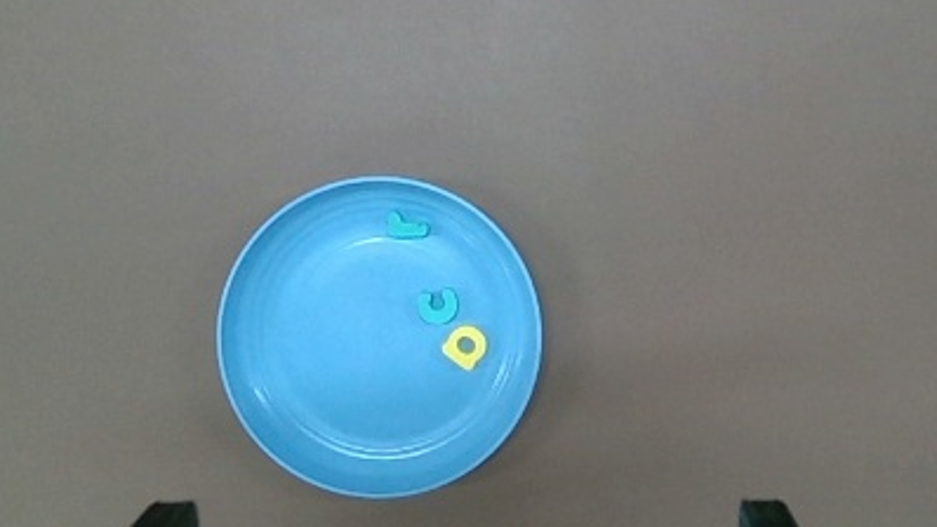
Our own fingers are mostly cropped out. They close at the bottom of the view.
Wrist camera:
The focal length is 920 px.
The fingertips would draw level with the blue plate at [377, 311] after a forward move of 41 centimetres.
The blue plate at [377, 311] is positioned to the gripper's left.
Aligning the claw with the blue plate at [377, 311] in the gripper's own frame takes 9 centimetres to the left and 6 centimetres down.
